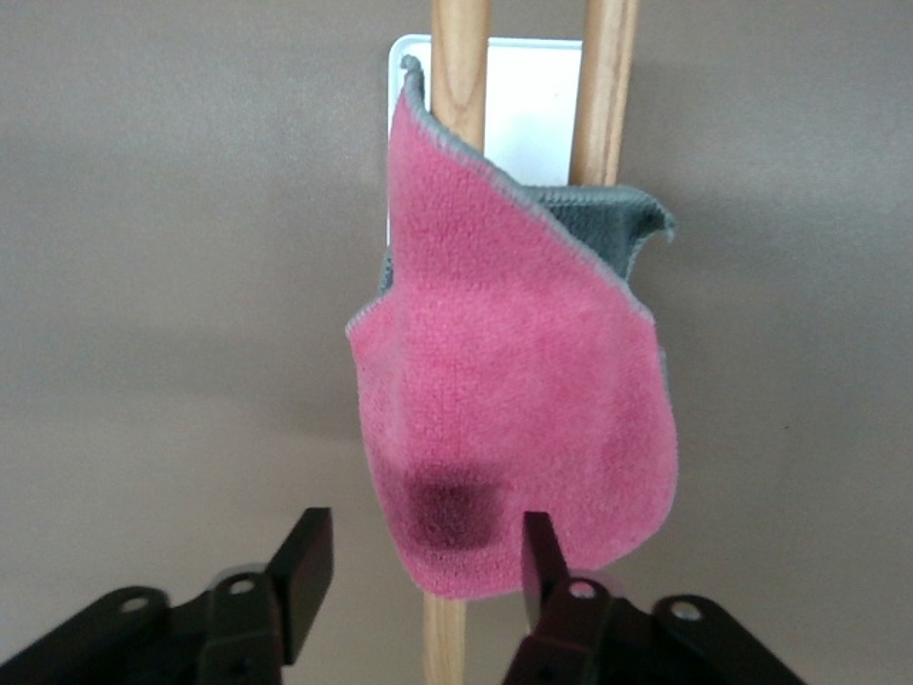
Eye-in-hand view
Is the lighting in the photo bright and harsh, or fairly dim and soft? Fairly dim and soft
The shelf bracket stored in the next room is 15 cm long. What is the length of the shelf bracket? 15 cm
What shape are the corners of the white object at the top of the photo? The visible corner is rounded.
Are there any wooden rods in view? Yes, there are
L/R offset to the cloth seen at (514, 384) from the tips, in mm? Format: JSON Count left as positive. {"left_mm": -26}
